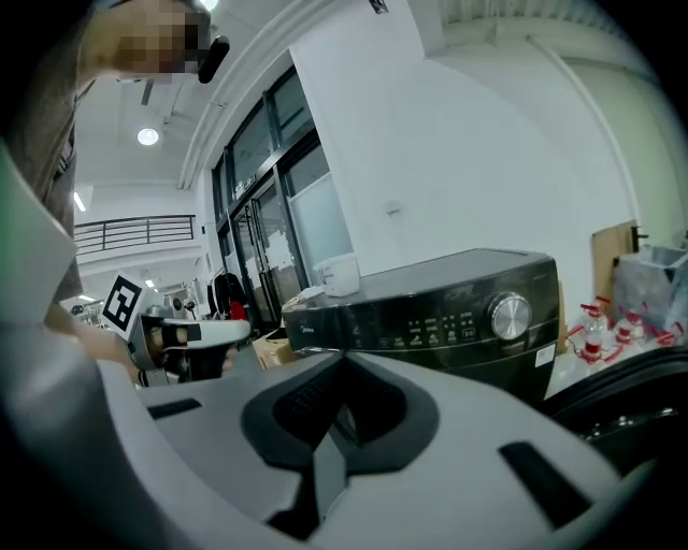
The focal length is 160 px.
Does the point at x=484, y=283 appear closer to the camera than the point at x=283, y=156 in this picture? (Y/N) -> Y
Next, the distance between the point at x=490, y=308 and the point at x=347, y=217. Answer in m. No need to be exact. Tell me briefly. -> Straight line: 1.2 meters.
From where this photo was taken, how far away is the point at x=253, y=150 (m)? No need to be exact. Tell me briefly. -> Looks like 2.4 meters.
